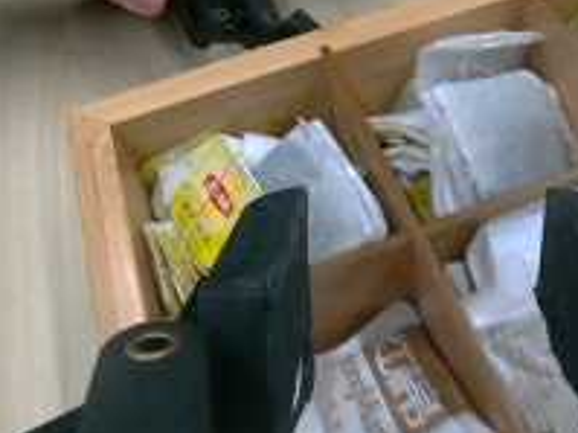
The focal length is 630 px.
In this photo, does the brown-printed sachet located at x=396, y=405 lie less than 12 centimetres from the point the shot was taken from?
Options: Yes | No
No

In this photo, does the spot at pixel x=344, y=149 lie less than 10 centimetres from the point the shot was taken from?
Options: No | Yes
No

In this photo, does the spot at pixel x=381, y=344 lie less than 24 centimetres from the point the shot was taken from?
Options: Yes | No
Yes

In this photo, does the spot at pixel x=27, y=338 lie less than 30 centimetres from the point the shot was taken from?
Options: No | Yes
Yes

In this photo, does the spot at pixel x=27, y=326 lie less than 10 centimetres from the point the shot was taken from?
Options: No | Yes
No

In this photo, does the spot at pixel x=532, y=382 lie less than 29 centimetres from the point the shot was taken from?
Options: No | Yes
Yes

